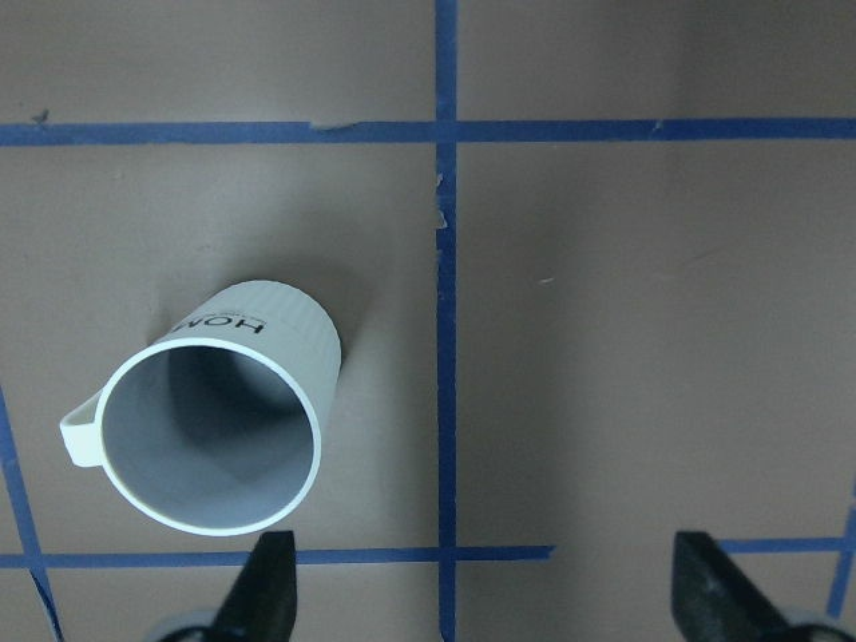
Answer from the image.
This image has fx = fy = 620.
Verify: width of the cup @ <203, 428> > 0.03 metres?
yes

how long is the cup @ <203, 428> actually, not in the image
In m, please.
0.116 metres

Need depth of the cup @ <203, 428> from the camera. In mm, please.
299 millimetres

